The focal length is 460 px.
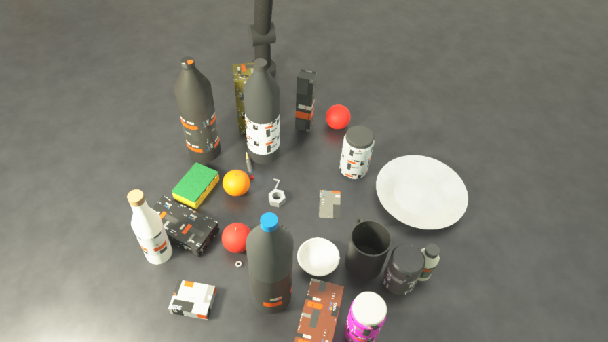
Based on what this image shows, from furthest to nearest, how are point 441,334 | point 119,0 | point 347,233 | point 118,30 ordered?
point 119,0 → point 118,30 → point 347,233 → point 441,334

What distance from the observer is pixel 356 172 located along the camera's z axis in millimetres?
1219

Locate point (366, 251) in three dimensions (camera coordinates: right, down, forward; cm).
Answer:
(14.9, 19.3, 111.0)

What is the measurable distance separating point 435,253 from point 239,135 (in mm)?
641

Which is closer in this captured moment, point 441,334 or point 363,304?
point 363,304

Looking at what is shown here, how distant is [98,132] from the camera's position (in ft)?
4.321

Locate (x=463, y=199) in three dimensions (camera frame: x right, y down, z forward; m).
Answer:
(0.412, 0.073, 1.198)

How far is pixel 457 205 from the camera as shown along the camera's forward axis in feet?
3.906

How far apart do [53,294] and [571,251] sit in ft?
3.983

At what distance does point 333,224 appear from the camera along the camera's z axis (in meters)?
1.157

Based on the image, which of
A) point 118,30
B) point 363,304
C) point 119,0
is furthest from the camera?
point 119,0

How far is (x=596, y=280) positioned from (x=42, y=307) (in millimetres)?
1256

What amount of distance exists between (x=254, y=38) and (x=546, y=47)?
1058 millimetres

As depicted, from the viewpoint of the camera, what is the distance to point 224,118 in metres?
1.372

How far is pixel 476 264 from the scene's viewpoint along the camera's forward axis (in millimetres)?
1105

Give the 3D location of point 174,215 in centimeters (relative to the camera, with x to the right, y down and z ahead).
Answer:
(-31.2, 10.7, 111.1)

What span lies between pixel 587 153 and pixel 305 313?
0.976 metres

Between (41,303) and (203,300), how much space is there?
355 millimetres

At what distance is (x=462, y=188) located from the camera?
1.217 metres

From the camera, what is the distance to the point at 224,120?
1.367 meters

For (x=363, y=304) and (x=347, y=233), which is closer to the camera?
(x=363, y=304)

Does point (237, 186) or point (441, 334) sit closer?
point (441, 334)

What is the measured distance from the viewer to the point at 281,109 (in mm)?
1405
